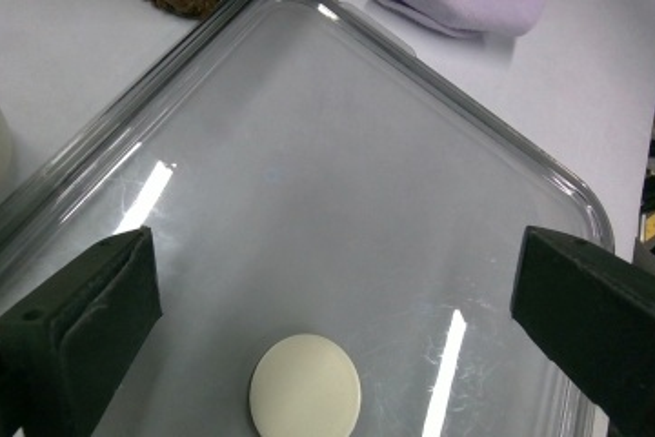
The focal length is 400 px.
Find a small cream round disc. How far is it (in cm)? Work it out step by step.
Location: (306, 385)
Edges: (251, 386), (359, 386)
Size in the image = 359 - 251 = 108 px
Real size ~ 3.4 cm
Distance from the camera = focal length * real size / size in the image = 400 * 3.4 / 108 = 12.6 cm
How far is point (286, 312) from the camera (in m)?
0.13
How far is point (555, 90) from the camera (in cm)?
21.8
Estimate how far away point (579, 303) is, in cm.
7.2
